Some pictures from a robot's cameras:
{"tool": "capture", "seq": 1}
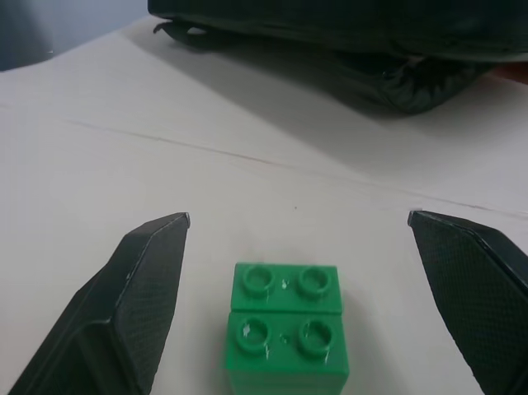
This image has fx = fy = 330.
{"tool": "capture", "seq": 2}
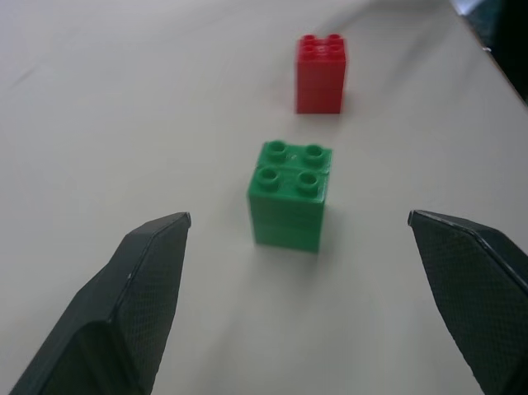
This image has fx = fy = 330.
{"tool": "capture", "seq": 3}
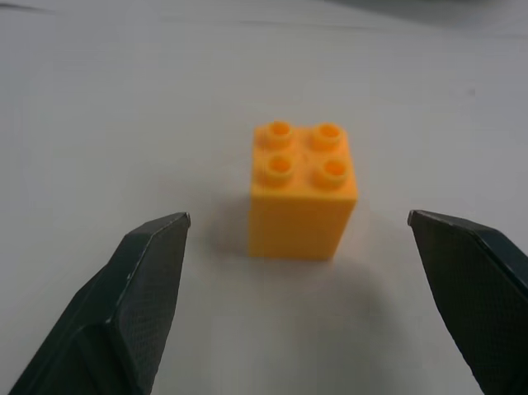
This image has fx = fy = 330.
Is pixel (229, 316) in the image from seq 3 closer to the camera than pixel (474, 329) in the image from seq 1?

Nope

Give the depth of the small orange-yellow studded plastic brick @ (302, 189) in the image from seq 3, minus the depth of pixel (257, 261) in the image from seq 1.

-41 mm

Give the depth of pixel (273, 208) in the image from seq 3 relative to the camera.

About 97 mm

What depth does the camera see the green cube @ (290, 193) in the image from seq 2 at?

About 130 mm

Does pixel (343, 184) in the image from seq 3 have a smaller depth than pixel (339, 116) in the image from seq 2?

Yep

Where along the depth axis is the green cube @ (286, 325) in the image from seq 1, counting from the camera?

About 96 mm

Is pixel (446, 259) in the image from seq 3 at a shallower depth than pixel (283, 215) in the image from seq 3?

Yep

